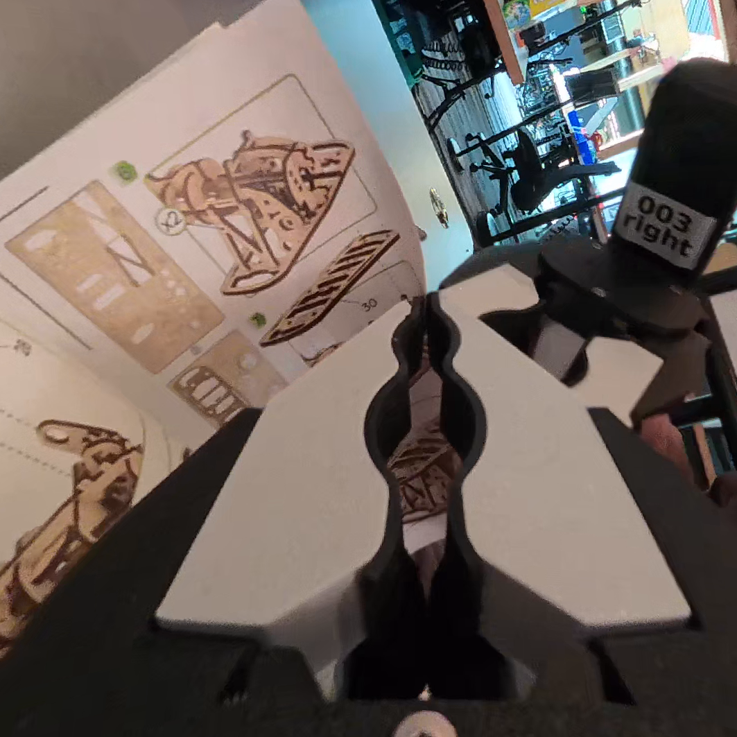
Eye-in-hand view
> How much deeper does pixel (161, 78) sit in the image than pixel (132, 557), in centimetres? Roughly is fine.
4
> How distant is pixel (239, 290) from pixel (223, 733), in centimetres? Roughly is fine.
10
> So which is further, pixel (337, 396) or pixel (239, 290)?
pixel (239, 290)
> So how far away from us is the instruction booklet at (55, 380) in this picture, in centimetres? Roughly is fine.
13
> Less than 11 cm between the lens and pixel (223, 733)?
yes
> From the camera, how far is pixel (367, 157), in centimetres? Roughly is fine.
13
